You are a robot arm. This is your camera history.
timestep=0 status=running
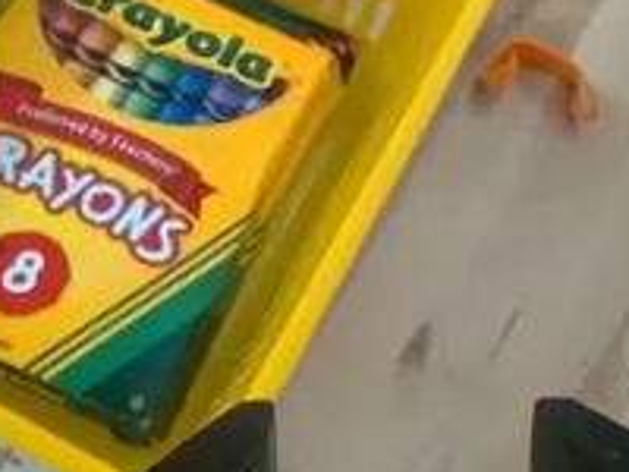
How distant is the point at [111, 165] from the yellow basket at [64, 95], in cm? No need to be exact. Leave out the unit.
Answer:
2
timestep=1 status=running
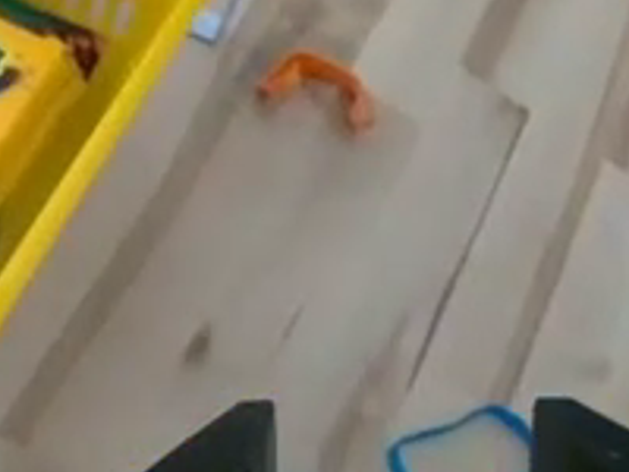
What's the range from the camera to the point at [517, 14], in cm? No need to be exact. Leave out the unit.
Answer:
53
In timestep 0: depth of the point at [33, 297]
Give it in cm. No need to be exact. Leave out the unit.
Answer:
20
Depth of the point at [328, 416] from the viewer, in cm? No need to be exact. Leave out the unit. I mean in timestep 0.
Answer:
37
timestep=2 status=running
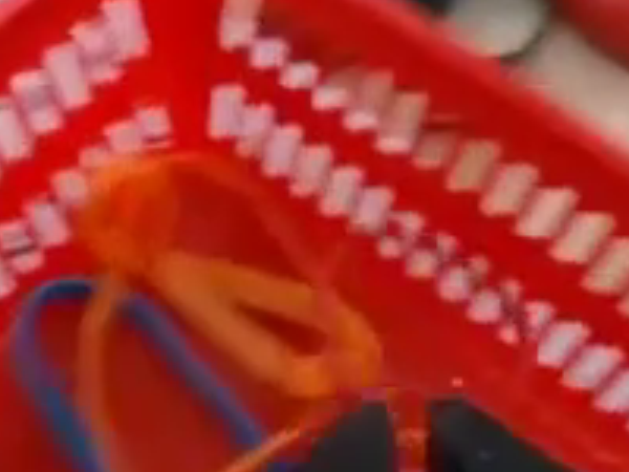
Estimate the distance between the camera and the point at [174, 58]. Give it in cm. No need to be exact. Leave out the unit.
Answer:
19
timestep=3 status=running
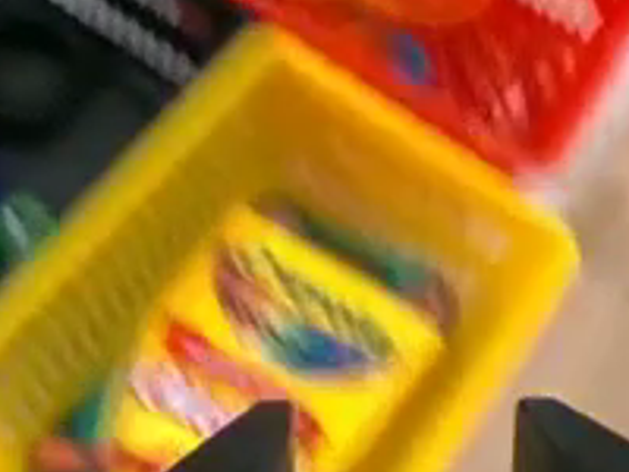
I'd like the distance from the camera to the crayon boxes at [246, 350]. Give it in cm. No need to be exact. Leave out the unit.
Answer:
28
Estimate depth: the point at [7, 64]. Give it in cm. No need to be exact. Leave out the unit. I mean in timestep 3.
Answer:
35
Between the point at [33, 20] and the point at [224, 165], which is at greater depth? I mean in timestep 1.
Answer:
point at [224, 165]
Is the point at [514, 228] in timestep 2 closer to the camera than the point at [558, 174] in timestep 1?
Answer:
yes
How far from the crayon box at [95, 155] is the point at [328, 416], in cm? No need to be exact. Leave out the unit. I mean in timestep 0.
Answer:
18
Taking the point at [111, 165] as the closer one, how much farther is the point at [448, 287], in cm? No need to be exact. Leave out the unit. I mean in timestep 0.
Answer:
19
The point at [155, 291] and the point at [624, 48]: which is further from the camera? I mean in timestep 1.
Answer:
point at [624, 48]
